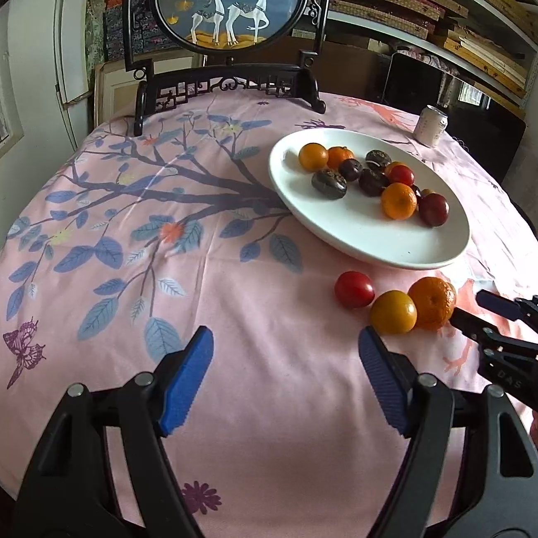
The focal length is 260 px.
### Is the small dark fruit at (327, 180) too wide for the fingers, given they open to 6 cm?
No

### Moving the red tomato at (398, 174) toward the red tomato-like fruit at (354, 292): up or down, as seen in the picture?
down

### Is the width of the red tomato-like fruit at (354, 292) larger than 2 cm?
Yes

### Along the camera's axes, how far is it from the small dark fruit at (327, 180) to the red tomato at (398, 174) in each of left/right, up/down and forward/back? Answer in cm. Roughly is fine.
right by 9 / up by 2 / forward by 1

